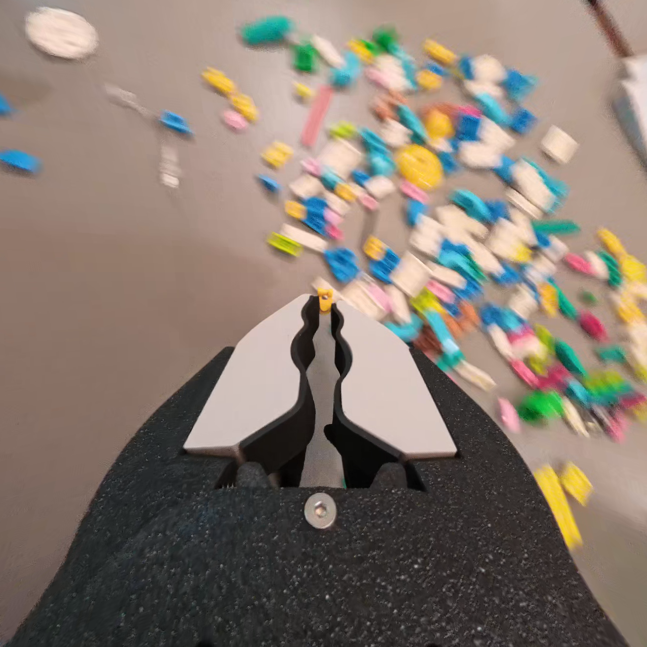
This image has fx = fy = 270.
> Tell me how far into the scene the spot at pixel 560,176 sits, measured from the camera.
Roughly 22.3 centimeters
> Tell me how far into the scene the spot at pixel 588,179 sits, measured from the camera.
Roughly 22.9 centimeters
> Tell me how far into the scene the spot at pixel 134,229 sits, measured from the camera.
Roughly 15.5 centimeters
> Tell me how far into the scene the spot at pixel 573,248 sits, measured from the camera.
Roughly 21.7 centimeters
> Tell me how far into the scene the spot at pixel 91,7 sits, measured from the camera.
Roughly 16.4 centimeters
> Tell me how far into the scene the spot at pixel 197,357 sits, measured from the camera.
Roughly 15.4 centimeters
